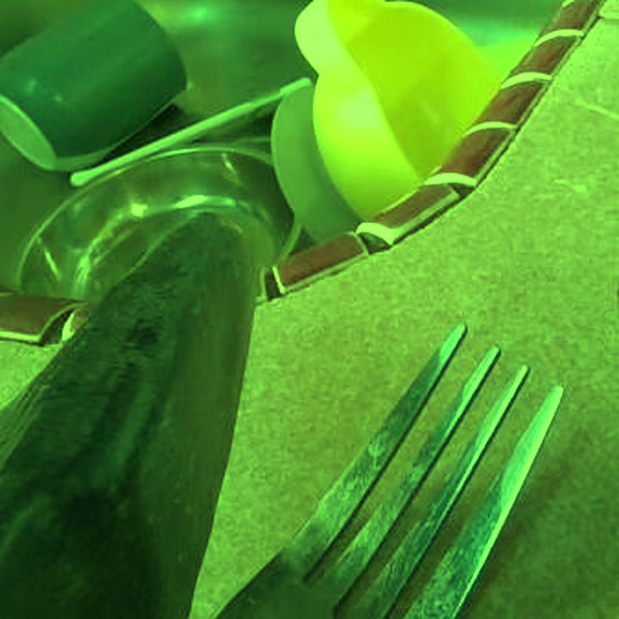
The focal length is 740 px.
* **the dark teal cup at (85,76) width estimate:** 7.7 centimeters.
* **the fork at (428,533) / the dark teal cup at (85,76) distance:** 38.2 centimeters.
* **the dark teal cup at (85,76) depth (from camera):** 41.6 centimeters.
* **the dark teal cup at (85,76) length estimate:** 10.9 centimeters.
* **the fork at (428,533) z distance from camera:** 9.7 centimeters.
